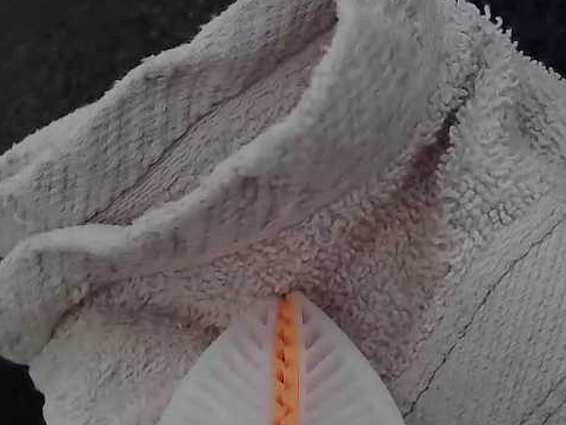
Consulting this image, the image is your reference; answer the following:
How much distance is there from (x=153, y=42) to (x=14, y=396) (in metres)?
0.127

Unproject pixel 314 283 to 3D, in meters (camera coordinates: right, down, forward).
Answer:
(0.006, 0.014, 0.129)

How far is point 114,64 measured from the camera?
0.730 ft

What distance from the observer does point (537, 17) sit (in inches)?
5.49

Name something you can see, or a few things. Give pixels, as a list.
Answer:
- towel [503, 299]

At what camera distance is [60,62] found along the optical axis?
0.810 ft

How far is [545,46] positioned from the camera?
0.440 feet

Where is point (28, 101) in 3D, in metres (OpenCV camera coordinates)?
(-0.103, -0.045, 0.244)

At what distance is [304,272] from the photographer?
5.07 inches

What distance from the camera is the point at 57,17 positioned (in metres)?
0.277

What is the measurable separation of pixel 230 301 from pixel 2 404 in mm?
85

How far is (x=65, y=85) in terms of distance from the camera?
0.769 ft

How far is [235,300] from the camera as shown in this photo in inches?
5.15
